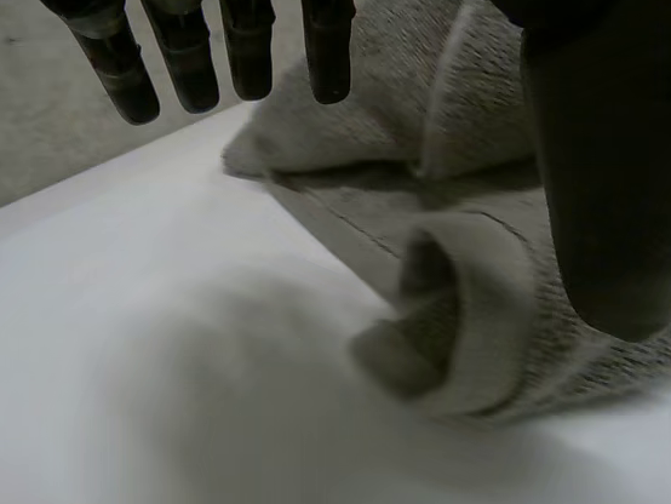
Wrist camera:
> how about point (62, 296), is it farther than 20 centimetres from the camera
yes
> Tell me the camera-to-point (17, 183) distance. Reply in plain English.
That's 58.0 centimetres.
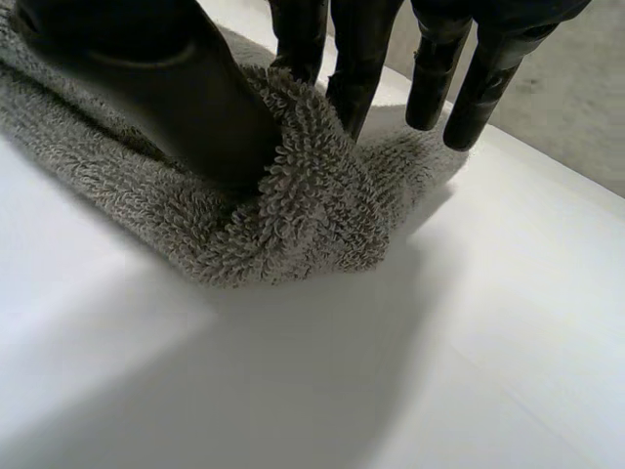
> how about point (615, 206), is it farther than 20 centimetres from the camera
yes
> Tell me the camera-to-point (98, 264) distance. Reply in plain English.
That's 25.0 centimetres.
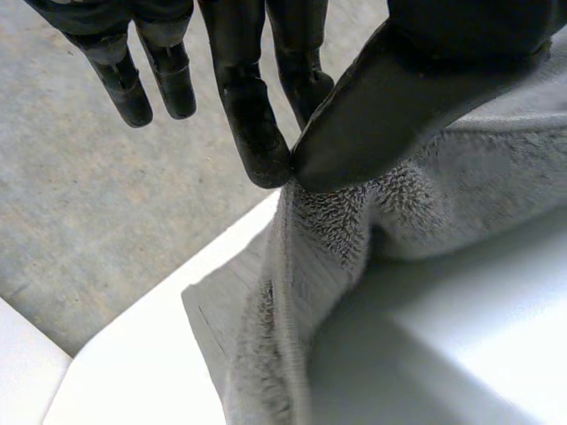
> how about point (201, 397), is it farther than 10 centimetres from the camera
yes
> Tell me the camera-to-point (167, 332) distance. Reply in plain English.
That's 42.2 centimetres.
